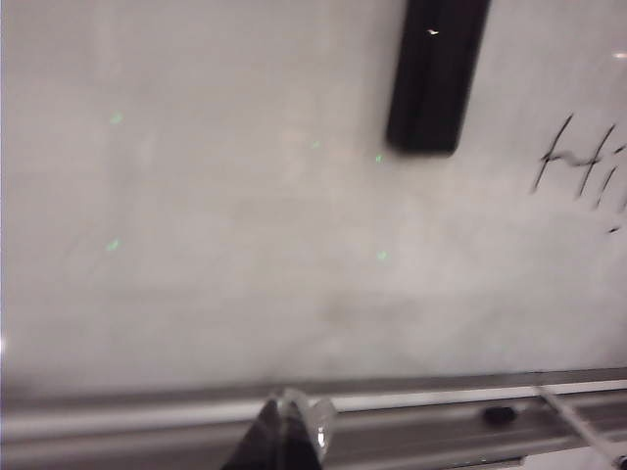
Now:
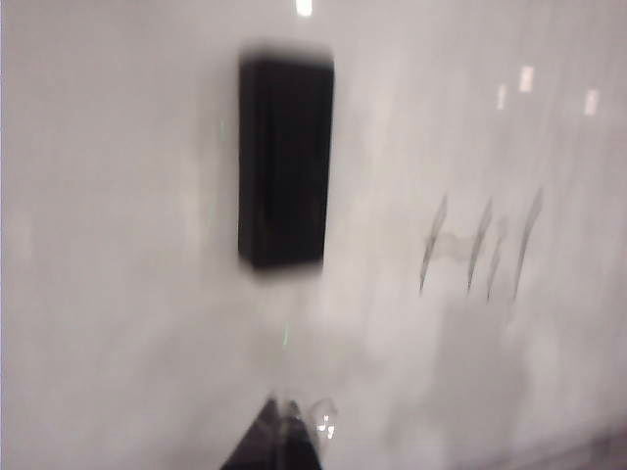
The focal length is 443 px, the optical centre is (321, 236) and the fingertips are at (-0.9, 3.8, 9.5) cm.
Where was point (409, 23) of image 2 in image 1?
out of view
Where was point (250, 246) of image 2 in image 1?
[400, 127]
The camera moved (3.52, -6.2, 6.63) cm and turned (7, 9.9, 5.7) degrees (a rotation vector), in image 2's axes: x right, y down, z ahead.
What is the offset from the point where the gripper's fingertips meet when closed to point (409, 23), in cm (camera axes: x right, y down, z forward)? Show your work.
Match in image 1: out of view, so can't triangulate
Depth by eye ≈ 28.7 cm
Right of the camera ≈ 5.7 cm
Down from the camera ≈ -13.6 cm
From the fingertips = (right, down, depth) - fingertips = (5.7, -13.6, 28.7) - (-0.9, 3.8, 9.5) = (6.6, -17.4, 19.2) cm
Between the fingers? no
